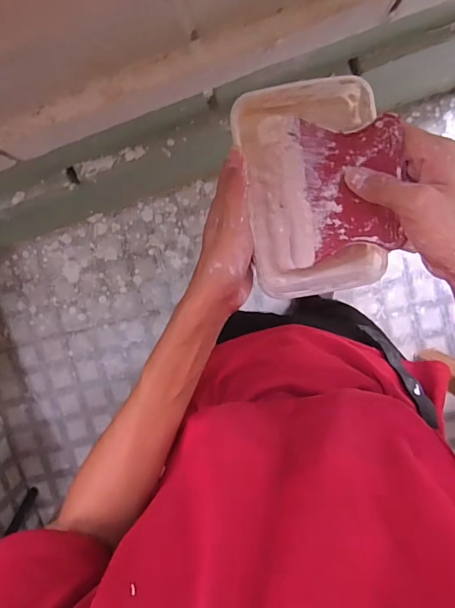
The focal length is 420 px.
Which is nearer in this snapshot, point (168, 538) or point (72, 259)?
point (168, 538)

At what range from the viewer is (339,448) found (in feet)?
1.030

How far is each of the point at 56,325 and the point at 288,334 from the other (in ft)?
4.011

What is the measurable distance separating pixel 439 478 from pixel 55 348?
1.440 m

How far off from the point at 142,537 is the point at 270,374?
215 mm

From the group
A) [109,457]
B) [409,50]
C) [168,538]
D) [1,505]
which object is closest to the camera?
[168,538]

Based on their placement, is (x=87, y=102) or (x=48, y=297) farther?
(x=48, y=297)

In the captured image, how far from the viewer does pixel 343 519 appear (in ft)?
0.798

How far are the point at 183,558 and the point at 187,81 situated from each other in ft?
2.012

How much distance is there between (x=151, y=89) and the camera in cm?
62.1

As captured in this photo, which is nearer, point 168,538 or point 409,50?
point 168,538

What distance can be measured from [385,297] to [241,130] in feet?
4.018

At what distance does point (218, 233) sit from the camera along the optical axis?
0.336 m

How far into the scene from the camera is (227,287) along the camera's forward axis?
34.3cm

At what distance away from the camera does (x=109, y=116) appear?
633mm

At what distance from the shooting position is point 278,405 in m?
0.385

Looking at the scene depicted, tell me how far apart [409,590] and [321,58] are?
2.607 feet

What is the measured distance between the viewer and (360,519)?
9.58 inches

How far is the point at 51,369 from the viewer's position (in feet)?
5.030

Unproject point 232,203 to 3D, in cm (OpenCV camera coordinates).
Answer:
(0.4, -8.0, 33.6)

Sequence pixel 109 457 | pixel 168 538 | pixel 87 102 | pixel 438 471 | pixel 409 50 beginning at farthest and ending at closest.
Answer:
1. pixel 409 50
2. pixel 87 102
3. pixel 109 457
4. pixel 438 471
5. pixel 168 538

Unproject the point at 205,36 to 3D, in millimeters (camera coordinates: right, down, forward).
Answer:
(-30, -368, 585)

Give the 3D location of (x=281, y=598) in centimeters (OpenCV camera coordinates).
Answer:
(2.6, 13.9, 20.0)
